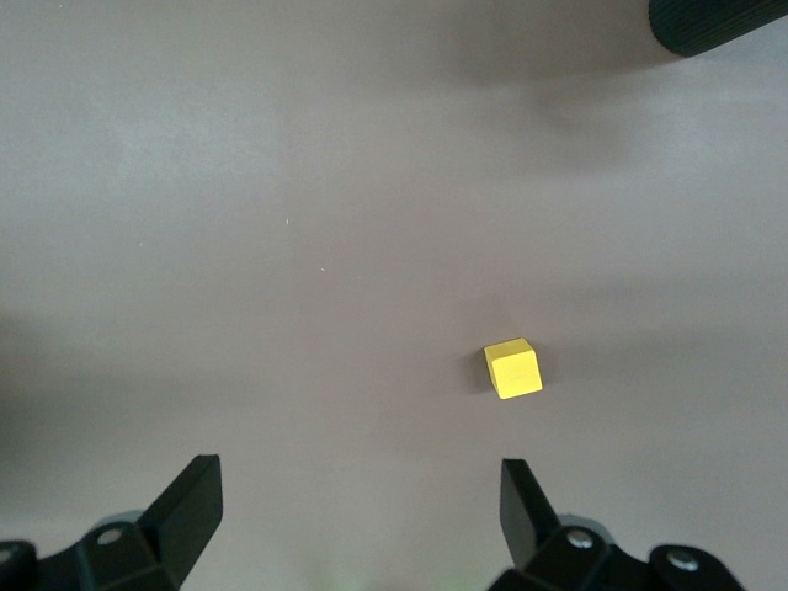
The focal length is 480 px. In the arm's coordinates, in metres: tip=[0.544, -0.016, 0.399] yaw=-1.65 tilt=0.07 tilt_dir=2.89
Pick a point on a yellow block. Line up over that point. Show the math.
Yellow block: at (512, 366)
Going straight down, the gripper lands at: (388, 283)
Error right in the image ≈ 0.138 m
Error up in the image ≈ -0.087 m
Image right, in the arm's axes = (cos(yaw), sin(yaw)) = (cos(-1.65), sin(-1.65)) = (-0.079, -0.997)
Image up, in the arm's axes = (-sin(yaw), cos(yaw)) = (0.997, -0.079)
Move = error right × image right + error up × image up = 0.138 × (-0.079, -0.997) + (-0.087) × (0.997, -0.079) = (-0.098, -0.131) m
Target = tip + move = (0.544, -0.016) + (-0.098, -0.131) = (0.446, -0.147) m
Length of the move = √((-0.098)² + (-0.131)²) = 0.164 m
Already lined up (within 0.02 m)? 0.164 ≥ 0.02, so no
